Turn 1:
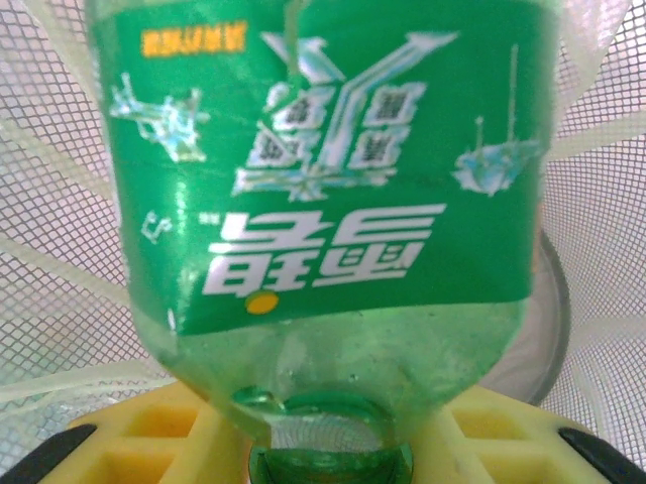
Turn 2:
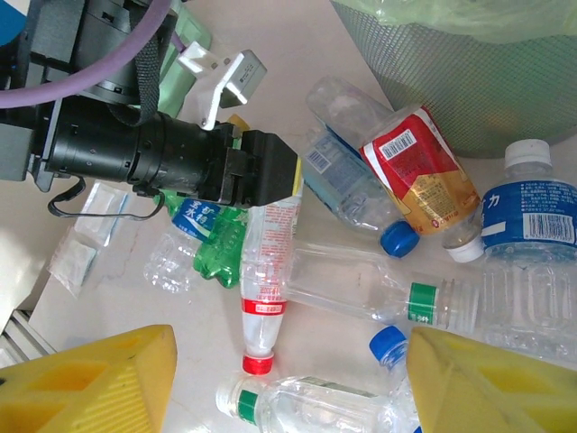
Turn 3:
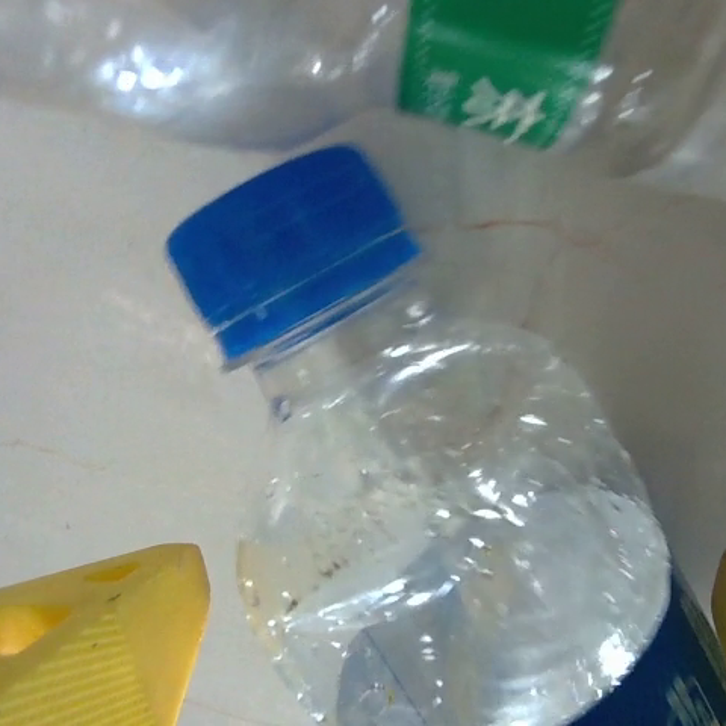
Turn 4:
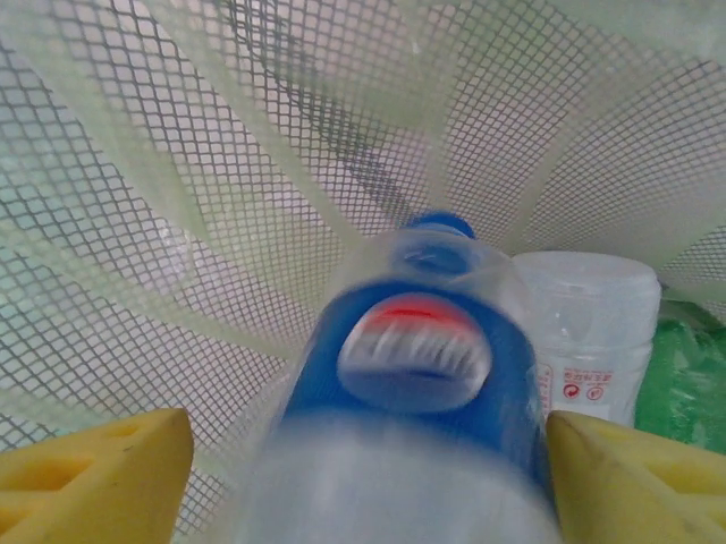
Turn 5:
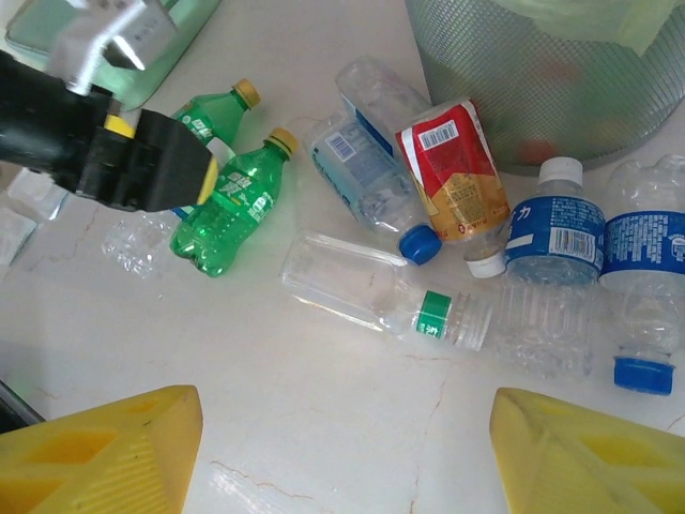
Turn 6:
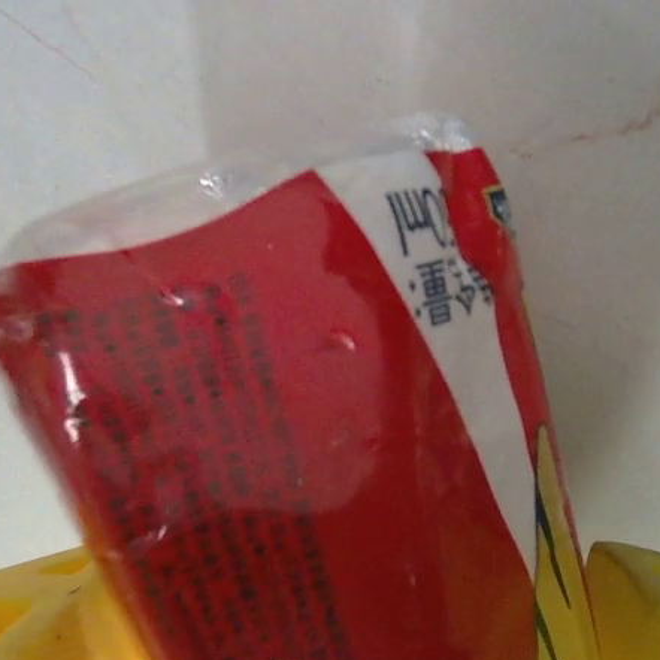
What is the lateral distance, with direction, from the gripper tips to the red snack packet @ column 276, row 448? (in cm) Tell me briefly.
1 centimeter to the left or so.
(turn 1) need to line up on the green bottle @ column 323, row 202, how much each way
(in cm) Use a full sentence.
Move 0 centimeters to the left and 5 centimeters up to align with the green bottle @ column 323, row 202.
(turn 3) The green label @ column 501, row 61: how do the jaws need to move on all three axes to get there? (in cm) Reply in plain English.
About 0 centimeters to the right, 7 centimeters up and 1 centimeter back.
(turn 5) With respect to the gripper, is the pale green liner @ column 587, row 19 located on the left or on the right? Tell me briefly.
Confirmed: right.
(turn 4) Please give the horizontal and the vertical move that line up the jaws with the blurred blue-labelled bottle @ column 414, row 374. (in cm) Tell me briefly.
Adjust 1 centimeter to the right and 2 centimeters up.
